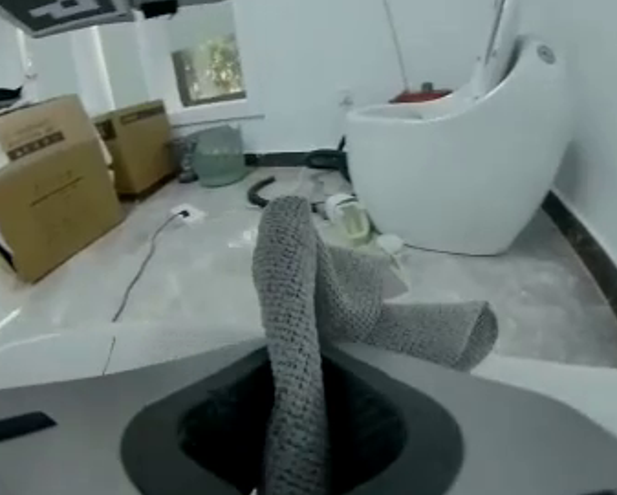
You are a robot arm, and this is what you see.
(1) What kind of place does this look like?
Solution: It looks like an indoor room with white walls and a pale, shiny floor.
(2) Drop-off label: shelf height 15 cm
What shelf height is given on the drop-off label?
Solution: 15 cm
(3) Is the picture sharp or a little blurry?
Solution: The picture is a little soft and blurry.
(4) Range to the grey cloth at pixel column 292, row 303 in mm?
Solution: It's about 94 mm away.
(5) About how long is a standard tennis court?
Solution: A standard tennis court is about 23.77 metres long.
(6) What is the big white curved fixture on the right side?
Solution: Toilet
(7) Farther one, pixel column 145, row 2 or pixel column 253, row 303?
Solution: Farther: pixel column 253, row 303
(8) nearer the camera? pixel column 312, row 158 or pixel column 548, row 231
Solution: Pixel column 548, row 231 is closer to the camera.
